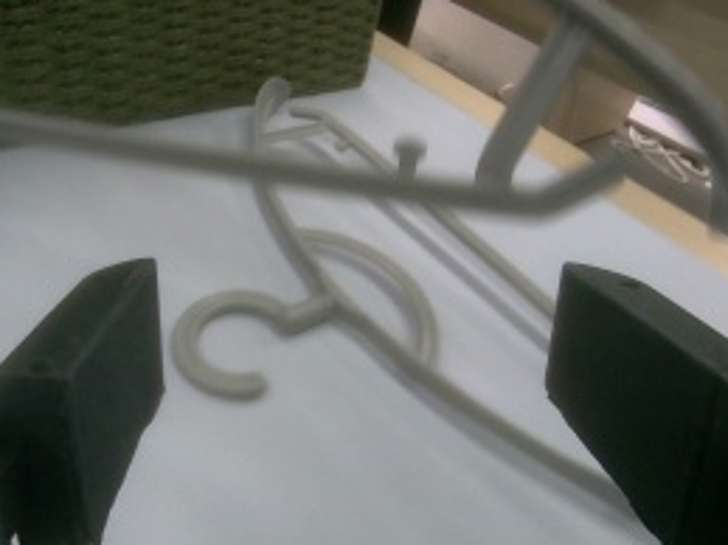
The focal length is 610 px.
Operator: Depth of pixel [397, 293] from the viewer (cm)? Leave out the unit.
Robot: 34.7
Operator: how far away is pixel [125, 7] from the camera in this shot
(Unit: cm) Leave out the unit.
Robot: 36.9
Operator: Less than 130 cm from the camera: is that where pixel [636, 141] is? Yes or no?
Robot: no
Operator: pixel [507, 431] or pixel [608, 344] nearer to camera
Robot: pixel [608, 344]
